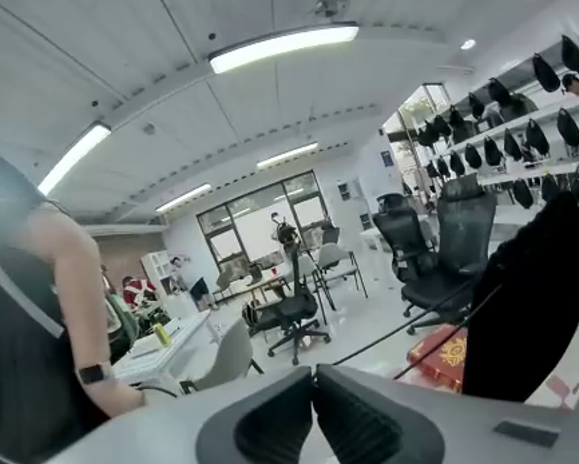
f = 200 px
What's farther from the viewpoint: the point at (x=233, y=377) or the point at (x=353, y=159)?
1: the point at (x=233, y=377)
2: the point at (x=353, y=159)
2
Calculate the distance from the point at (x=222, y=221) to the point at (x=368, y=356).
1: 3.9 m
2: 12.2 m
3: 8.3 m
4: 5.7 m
1
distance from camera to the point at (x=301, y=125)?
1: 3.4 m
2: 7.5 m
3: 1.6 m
1
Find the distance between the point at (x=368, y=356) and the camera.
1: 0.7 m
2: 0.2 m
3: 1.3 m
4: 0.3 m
3
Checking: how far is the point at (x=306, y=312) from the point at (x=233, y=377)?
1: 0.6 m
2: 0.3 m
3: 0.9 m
3
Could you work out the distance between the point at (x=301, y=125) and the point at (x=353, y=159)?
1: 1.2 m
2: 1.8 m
2
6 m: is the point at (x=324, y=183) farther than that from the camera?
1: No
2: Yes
1
